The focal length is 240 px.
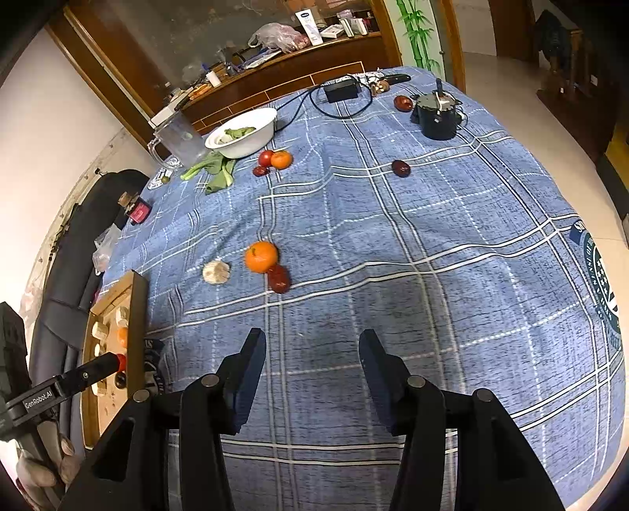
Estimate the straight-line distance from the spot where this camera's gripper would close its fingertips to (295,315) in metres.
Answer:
0.103

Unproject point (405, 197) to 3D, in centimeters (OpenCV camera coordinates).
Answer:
(10.7, -8.3, 24.9)

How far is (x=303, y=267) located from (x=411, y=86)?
45.4 centimetres

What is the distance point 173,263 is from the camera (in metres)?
0.352

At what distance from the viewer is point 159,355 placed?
0.889 ft

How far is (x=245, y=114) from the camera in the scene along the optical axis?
0.431 m

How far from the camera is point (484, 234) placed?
0.192m

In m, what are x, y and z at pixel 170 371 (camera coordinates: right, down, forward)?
(-0.180, 0.129, 0.252)

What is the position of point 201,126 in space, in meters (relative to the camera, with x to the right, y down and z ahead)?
(-0.547, -0.726, 0.966)

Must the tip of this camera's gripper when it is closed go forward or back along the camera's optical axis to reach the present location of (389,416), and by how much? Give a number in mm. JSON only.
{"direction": "back", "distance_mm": 67}

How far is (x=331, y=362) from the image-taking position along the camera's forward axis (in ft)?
0.643

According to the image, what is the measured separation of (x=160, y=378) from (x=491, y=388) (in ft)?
1.194

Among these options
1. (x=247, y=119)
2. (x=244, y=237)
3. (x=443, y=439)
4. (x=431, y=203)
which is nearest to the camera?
(x=443, y=439)

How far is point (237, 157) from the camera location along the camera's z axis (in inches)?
16.25

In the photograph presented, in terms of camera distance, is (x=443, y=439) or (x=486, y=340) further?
(x=486, y=340)

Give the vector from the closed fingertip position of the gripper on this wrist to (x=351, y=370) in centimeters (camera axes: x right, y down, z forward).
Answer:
(3.3, 4.5, 5.7)

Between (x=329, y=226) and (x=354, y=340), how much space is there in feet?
0.426

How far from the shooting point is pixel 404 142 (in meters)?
0.290

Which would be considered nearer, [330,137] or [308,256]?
[308,256]

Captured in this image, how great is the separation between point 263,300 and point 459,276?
19.7 cm

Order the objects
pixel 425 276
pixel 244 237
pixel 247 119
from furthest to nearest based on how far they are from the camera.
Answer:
pixel 247 119 > pixel 244 237 > pixel 425 276

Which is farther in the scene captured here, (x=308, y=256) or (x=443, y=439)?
(x=308, y=256)

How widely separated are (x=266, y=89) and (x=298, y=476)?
1111 mm

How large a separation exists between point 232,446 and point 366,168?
0.359 metres

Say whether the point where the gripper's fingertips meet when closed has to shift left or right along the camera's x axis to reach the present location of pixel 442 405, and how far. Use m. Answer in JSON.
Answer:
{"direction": "right", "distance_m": 0.040}

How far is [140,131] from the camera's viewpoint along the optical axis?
3.450 feet

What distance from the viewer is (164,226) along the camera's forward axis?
0.430 metres
